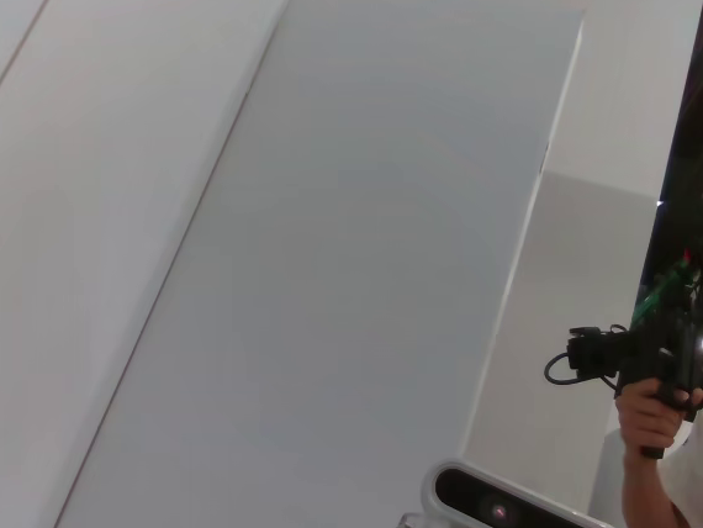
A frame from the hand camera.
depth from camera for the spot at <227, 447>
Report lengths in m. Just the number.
0.800
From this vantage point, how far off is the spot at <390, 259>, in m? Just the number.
0.864
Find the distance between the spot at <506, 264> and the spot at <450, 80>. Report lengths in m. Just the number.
0.241
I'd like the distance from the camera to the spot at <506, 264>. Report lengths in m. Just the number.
0.870
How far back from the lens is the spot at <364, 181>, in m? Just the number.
0.892
